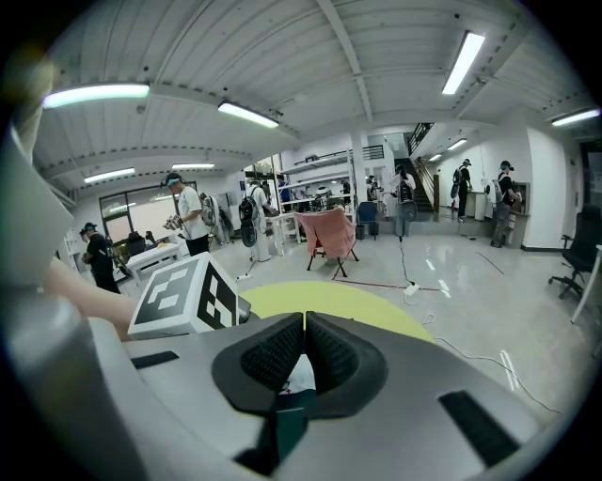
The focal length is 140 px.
### I wonder if the point at (424, 323) is further away from the camera than the point at (339, 203). Answer yes or no.
no

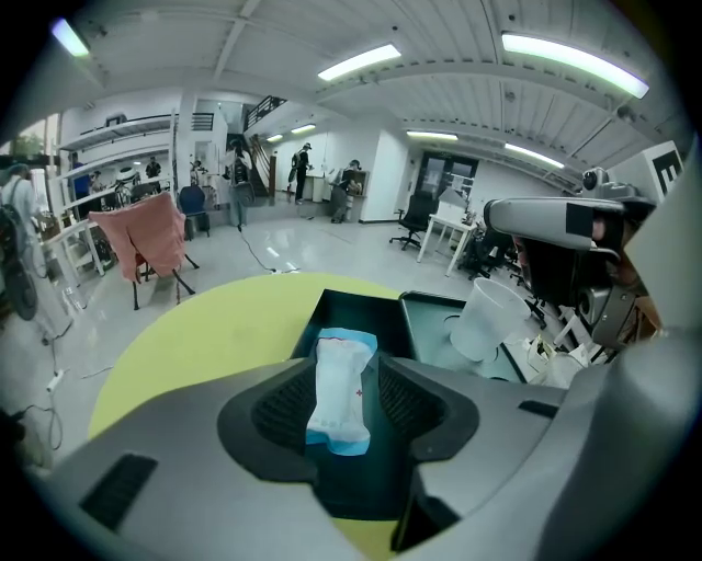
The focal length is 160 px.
### I wonder if the point at (420, 218) is further away from the camera than the point at (335, 149). Answer yes or no.
no

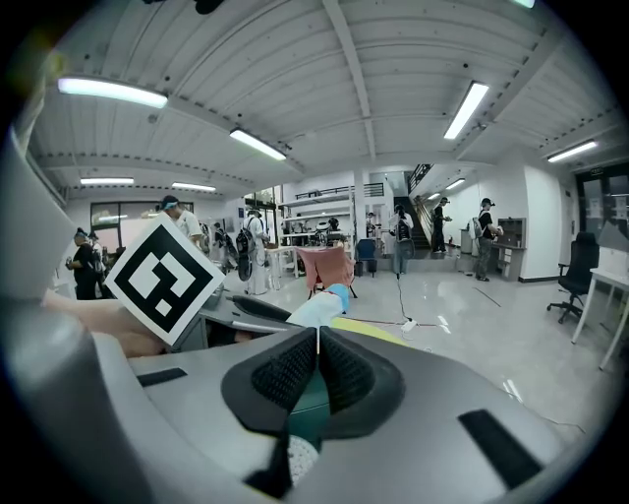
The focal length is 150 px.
### I wonder if the point at (324, 251) is further away from the camera than the point at (336, 152). Answer yes or no.
no

